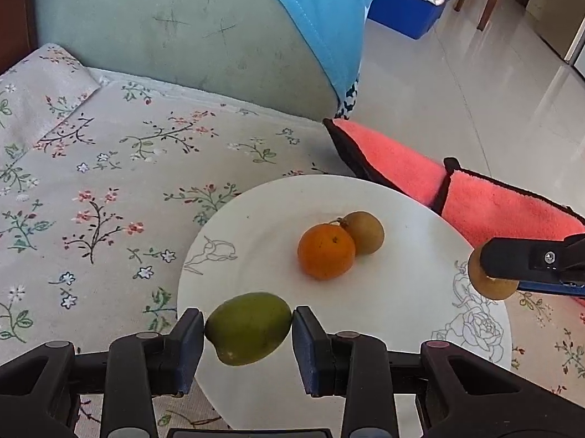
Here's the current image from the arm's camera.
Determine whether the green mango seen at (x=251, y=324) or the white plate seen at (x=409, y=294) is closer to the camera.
The green mango.
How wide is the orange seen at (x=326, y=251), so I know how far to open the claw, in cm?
3.4 centimetres.
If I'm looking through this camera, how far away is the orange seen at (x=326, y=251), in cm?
23.0 centimetres.
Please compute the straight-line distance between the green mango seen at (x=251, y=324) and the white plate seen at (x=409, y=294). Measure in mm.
143 millimetres.
